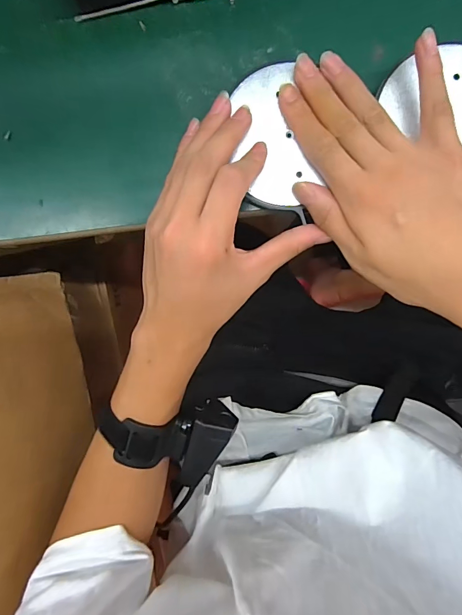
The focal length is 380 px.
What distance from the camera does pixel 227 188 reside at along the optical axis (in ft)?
0.731

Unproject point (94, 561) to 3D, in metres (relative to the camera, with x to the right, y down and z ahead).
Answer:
(-0.098, 0.181, 0.288)

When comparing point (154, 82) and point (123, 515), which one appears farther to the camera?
point (123, 515)

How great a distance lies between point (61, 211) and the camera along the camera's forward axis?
281mm

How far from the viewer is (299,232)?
0.257 metres

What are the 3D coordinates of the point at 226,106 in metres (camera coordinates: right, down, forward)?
(-0.003, -0.134, 0.246)

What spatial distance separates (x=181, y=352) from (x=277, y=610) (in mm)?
158

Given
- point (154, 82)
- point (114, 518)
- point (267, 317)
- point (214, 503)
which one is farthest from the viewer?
point (267, 317)

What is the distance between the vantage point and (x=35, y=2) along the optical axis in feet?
0.862

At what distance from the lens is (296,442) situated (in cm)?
39.9

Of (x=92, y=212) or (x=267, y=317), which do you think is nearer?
(x=92, y=212)

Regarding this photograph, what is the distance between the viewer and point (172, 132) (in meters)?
0.269

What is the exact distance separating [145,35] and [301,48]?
4.35 inches

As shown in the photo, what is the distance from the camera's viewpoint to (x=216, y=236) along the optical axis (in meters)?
0.223

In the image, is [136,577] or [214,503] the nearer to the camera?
[136,577]

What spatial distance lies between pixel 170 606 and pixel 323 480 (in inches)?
5.80

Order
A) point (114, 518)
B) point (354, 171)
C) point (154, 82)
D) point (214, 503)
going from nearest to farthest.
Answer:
1. point (354, 171)
2. point (154, 82)
3. point (114, 518)
4. point (214, 503)

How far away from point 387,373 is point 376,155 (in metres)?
0.275

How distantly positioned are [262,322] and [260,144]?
0.247 meters

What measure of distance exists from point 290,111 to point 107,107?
132 millimetres

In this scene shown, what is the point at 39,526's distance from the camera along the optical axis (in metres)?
0.341

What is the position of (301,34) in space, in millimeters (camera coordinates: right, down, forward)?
(49, -192, 255)

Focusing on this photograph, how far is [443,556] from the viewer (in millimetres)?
271
